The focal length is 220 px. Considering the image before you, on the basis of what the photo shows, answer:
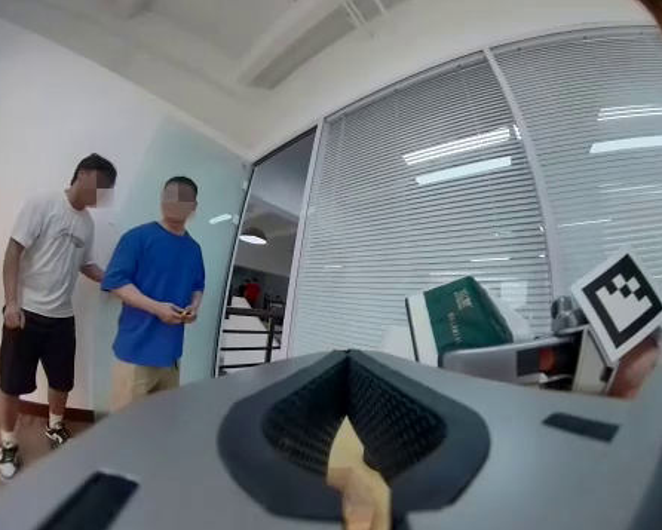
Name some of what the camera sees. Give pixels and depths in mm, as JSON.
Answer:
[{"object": "packet", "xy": [468, 316], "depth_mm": 185}]

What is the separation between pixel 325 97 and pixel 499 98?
120.2cm

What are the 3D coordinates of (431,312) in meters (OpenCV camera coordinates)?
(0.100, 0.049, 0.211)

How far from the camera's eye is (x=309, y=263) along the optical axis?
113.7cm

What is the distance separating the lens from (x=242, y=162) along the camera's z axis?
184.5 centimetres

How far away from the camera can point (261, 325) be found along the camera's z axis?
9.306 feet

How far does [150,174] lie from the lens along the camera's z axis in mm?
1296

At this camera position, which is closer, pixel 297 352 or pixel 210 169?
pixel 297 352

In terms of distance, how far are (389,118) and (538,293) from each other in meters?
1.051

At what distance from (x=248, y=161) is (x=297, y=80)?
971mm

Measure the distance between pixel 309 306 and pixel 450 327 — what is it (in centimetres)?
91.9

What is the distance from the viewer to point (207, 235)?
1664mm

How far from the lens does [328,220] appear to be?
1122mm

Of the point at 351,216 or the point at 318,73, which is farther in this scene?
the point at 318,73

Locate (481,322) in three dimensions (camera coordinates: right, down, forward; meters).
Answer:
(0.136, 0.056, 0.178)

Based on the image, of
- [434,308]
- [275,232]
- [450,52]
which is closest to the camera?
[434,308]

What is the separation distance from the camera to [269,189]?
87.07 inches

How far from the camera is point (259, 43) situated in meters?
1.548
